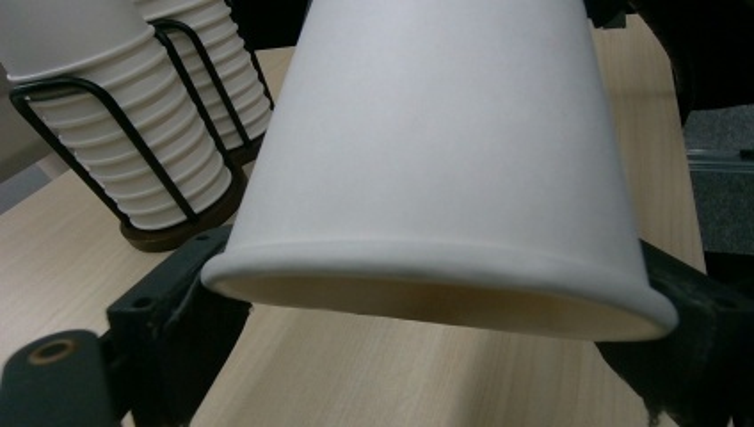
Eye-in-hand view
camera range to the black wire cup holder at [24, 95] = 0.226 m
